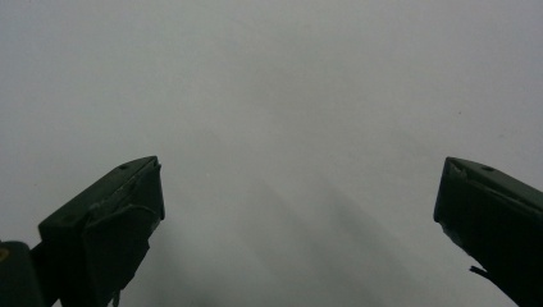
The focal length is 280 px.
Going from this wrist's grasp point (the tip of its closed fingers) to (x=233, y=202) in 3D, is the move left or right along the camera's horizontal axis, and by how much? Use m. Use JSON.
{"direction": "left", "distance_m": 0.027}

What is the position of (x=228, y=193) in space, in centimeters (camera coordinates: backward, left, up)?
(-13.7, 2.1, -2.0)

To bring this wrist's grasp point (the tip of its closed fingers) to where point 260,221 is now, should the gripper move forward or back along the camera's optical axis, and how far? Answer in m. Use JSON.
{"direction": "forward", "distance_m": 0.020}

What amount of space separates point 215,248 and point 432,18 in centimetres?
18.9

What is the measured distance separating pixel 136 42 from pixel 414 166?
17.4 cm

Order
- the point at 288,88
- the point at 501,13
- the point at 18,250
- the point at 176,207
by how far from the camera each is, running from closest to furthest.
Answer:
the point at 18,250 → the point at 176,207 → the point at 288,88 → the point at 501,13

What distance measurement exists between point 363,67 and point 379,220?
88 millimetres

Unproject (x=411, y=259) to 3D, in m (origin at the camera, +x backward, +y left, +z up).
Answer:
(-0.127, -0.065, -0.049)

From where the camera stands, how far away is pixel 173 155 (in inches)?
5.64

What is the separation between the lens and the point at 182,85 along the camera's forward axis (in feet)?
0.52

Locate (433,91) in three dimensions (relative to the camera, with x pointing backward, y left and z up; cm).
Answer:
(-15.8, -9.2, 3.5)

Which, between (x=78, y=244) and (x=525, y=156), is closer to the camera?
(x=78, y=244)

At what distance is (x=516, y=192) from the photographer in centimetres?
6.4

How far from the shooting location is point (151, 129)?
14.8 centimetres

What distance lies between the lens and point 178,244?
0.13 meters

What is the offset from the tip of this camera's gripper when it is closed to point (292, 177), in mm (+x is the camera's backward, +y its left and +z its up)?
(-27, -2, -5)

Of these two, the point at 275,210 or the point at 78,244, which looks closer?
the point at 78,244

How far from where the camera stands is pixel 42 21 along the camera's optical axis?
17.3cm

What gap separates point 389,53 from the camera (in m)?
0.17

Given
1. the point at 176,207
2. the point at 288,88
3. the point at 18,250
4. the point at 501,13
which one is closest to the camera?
the point at 18,250

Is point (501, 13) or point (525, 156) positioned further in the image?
point (501, 13)

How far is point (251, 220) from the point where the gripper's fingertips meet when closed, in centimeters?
3.7

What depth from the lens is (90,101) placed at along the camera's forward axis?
0.15 meters

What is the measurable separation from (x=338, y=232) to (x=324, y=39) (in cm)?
11.4

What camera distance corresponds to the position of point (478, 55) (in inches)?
6.56

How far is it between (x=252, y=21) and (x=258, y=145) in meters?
0.08

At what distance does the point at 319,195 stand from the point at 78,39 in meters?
0.17
